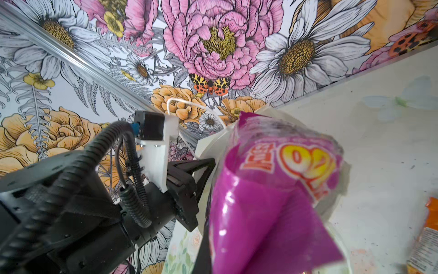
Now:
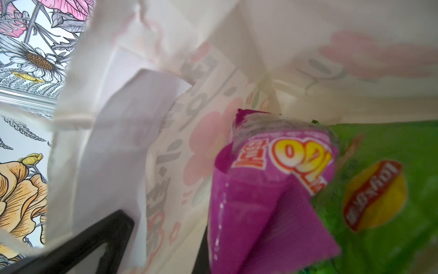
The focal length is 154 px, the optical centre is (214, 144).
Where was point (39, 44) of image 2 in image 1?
[149, 63]
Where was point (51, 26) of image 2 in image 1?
[163, 58]
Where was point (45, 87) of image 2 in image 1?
[132, 83]
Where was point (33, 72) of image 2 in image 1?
[133, 74]
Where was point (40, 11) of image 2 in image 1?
[163, 51]
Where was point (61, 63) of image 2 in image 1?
[153, 75]
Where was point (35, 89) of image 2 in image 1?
[126, 82]
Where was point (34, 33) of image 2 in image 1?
[151, 58]
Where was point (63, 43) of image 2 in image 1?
[163, 67]
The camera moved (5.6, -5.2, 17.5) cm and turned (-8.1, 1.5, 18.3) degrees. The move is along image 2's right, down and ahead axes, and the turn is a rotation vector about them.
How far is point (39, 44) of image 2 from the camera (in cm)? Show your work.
Match in image 1: (149, 63)
Lens distortion: small, but non-square pixels can throw off triangulation
Estimated depth: about 35.7 cm
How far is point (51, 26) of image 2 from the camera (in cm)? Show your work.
Match in image 1: (163, 58)
Lens distortion: small, but non-square pixels can throw off triangulation
Estimated depth: about 32.6 cm
